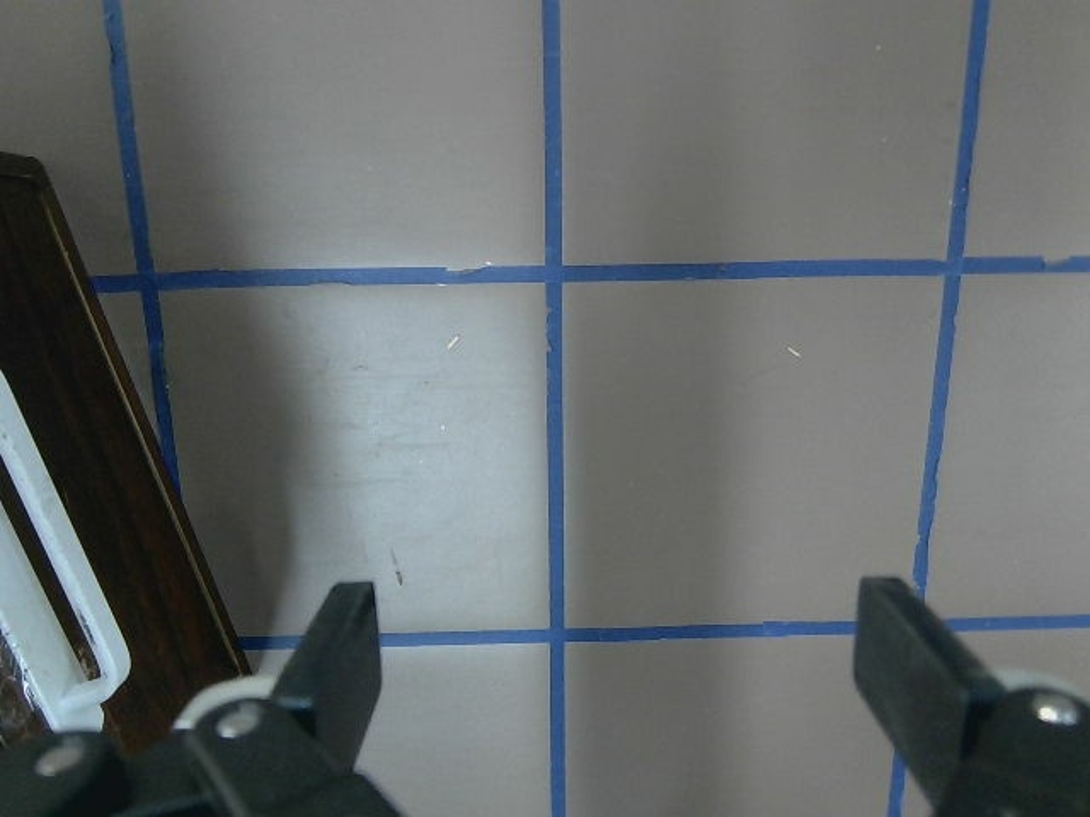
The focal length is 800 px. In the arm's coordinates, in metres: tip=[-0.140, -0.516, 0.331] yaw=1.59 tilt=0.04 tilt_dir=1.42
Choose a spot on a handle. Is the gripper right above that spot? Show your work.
Handle: pixel (70, 698)
Going straight down, the gripper lands at: (566, 354)
Error right in the image ≈ -0.221 m
Error up in the image ≈ -0.121 m
Image right, in the arm's axes = (cos(yaw), sin(yaw)) = (cos(1.59), sin(1.59)) = (-0.019, 1.000)
Image up, in the arm's axes = (-sin(yaw), cos(yaw)) = (-1.000, -0.019)
Move = error right × image right + error up × image up = -0.221 × (-0.019, 1.000) + (-0.121) × (-1.000, -0.019) = (0.125, -0.219) m
Target = tip + move = (-0.140, -0.516) + (0.125, -0.219) = (-0.015, -0.735) m
Length of the move = √(0.125² + (-0.219)²) = 0.252 m
Lined up (within 0.02 m)? 0.252 ≥ 0.02, so no
